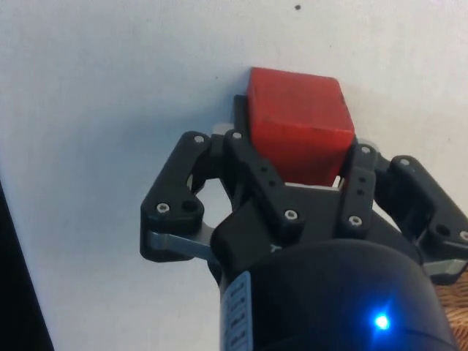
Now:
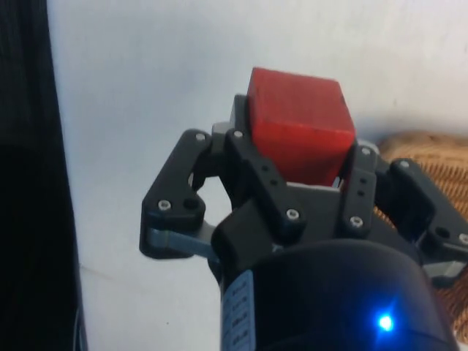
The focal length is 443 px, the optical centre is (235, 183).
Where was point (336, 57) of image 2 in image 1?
hidden
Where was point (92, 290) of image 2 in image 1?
out of view
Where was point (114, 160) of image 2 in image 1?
[90, 301]
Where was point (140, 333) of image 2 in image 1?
out of view
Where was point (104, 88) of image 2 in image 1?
[71, 242]
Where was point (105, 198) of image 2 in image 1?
[85, 332]
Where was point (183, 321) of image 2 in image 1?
out of view
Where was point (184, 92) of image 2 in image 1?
hidden
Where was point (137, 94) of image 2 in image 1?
[109, 245]
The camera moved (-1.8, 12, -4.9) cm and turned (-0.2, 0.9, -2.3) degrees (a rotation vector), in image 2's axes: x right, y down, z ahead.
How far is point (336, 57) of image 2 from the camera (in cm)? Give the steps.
In image 1: hidden, so can't triangulate
Depth ≈ 36.5 cm
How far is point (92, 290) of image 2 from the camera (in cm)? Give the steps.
In image 1: out of view, so can't triangulate
Depth ≈ 59.9 cm
